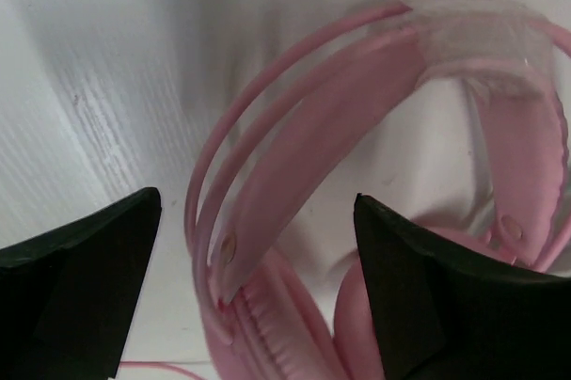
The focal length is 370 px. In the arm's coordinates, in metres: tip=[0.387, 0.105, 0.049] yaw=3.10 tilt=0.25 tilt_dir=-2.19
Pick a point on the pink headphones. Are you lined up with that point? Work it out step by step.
Pink headphones: at (266, 332)
Where the gripper would land: (247, 147)
Error right in the picture: about 0.001 m
Error up in the picture: about -0.040 m
Picture right, in the arm's axes = (cos(yaw), sin(yaw)) = (cos(3.10), sin(3.10)) = (-0.999, 0.042)
Picture up, in the arm's axes = (-sin(yaw), cos(yaw)) = (-0.042, -0.999)
Move = error right * picture right + error up * picture up = 0.001 * (-0.999, 0.042) + (-0.040) * (-0.042, -0.999) = (0.001, 0.040) m
New position = tip + move = (0.387, 0.105) + (0.001, 0.040) = (0.388, 0.145) m
Distance to move = sqrt(0.001^2 + 0.040^2) = 0.040 m
Lined up (within 0.02 m)? 0.040 >= 0.02, so no
